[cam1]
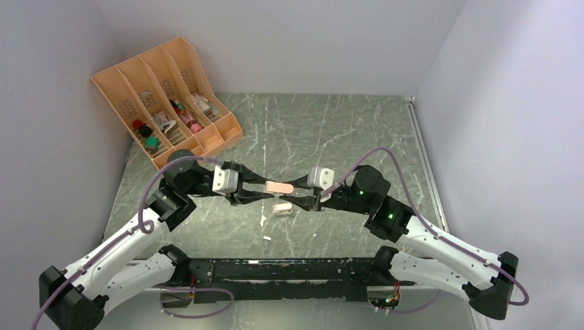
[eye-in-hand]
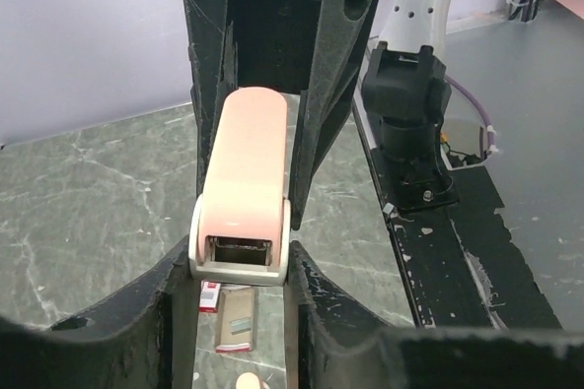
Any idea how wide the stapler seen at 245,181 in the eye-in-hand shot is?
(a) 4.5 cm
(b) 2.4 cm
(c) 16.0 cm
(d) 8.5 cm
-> (b) 2.4 cm
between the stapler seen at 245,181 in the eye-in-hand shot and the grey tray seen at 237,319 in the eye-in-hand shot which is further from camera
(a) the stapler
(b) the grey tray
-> (b) the grey tray
